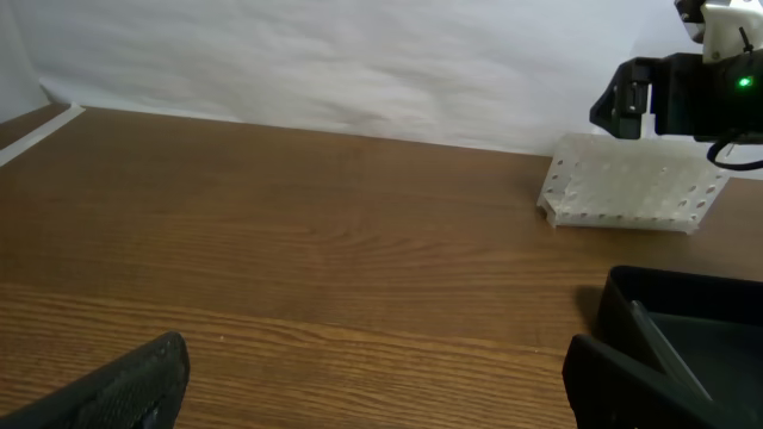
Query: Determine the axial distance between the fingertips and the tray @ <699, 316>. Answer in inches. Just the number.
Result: 7.7
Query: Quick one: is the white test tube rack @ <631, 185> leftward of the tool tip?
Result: no
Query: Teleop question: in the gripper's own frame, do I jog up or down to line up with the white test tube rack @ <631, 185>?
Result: down
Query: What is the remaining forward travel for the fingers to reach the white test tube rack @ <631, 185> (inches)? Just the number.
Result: 13.0
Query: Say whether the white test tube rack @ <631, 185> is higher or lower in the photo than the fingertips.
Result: higher
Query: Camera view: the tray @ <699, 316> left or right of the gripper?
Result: right
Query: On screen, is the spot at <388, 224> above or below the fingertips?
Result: above
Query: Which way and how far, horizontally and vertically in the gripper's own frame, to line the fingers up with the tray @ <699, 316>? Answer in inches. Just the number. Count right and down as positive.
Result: (10.9, 5.9)
